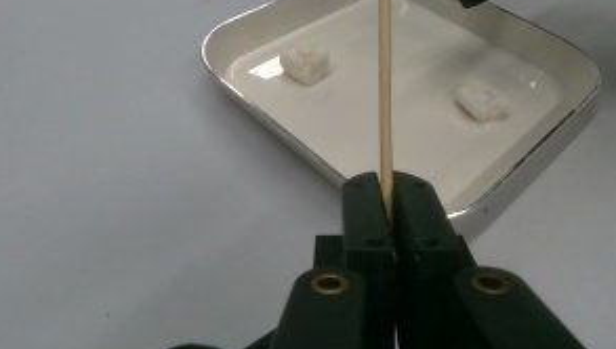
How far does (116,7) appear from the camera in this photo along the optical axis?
0.888 ft

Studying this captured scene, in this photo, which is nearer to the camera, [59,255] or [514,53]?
[59,255]

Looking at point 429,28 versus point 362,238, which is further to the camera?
point 429,28

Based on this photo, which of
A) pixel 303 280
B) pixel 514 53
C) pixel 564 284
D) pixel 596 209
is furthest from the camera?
pixel 514 53

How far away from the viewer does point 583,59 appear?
0.216 meters

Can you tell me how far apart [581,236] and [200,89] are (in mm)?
180

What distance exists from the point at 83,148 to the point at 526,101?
20.6 centimetres

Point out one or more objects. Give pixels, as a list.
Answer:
- thin wooden skewer [381,59]
- tray [543,158]

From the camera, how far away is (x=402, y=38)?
251 millimetres

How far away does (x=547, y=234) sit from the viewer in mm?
172

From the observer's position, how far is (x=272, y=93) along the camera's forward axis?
22.0 cm

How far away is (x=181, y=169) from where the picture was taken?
19.2cm

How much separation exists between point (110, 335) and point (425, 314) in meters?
0.114

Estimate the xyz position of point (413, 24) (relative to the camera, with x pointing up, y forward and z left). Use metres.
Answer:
(0.087, 0.262, -0.061)

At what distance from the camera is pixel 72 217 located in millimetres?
176

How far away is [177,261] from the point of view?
164mm

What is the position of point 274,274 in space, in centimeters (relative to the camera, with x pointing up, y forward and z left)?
(-3.5, 16.1, 1.2)
